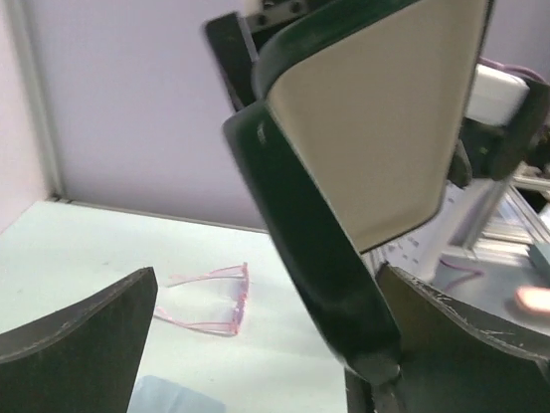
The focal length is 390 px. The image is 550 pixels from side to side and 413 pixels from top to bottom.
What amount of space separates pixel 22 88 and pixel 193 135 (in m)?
0.36

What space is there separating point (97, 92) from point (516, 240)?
1.08 meters

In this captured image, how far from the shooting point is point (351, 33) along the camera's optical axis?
101mm

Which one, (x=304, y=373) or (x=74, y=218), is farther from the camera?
(x=74, y=218)

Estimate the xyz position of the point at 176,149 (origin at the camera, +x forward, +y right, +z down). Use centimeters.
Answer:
(88.9, -22.5, -12.9)

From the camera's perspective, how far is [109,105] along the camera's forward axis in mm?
843

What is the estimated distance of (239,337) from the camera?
0.66 meters

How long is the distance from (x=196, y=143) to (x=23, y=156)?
1.228 ft

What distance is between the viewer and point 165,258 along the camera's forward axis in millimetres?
798

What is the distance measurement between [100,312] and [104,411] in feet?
0.09

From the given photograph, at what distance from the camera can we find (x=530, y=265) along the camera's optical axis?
931 millimetres

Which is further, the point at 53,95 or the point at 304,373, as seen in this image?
the point at 53,95

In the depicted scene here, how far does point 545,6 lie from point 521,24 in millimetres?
40

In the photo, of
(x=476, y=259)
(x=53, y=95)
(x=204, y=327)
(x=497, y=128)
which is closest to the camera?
(x=497, y=128)

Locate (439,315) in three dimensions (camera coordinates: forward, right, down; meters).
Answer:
(0.096, 0.041, 0.027)

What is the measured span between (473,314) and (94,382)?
0.312 feet

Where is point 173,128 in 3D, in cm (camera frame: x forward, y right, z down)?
(86.3, -22.5, -17.1)

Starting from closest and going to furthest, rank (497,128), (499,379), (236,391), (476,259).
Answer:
(499,379), (497,128), (236,391), (476,259)

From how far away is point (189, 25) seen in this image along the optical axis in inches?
29.31

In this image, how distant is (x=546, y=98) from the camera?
43.8 centimetres

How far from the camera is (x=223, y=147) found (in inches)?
34.60

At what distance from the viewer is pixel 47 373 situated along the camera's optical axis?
75 mm

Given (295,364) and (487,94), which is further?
(295,364)
